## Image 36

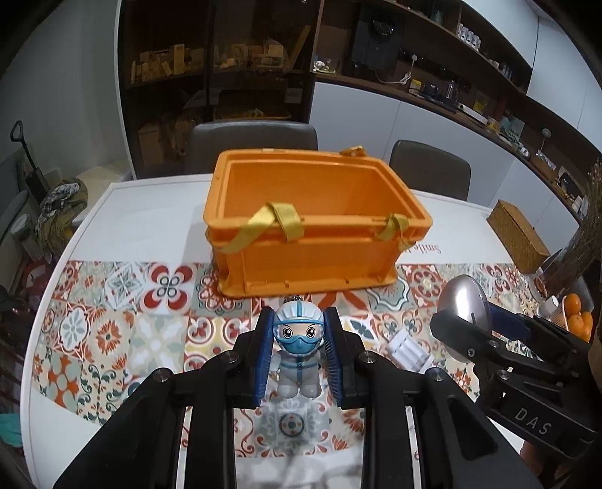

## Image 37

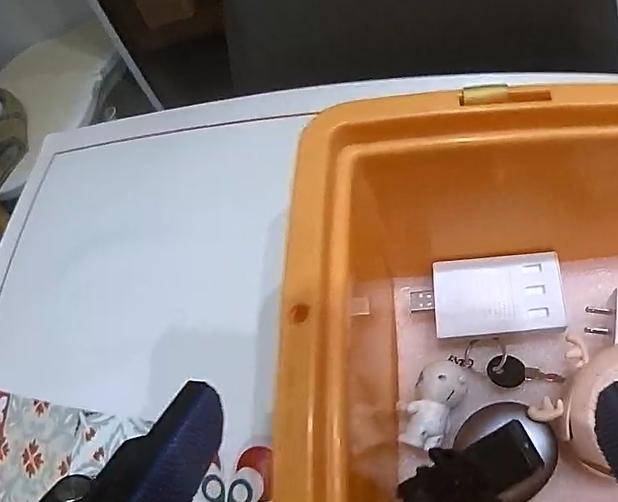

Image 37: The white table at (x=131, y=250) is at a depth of 40.8 cm.
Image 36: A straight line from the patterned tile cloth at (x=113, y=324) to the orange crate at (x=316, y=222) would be 34.0 cm long.
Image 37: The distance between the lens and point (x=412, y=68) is 46.2 cm.
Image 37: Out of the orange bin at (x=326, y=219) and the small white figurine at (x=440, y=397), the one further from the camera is the small white figurine.
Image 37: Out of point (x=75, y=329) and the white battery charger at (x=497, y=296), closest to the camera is the white battery charger at (x=497, y=296).
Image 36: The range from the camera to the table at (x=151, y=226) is 41.0 cm.
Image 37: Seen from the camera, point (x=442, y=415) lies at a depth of 24.4 cm.
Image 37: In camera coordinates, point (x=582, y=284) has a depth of 27.2 cm.
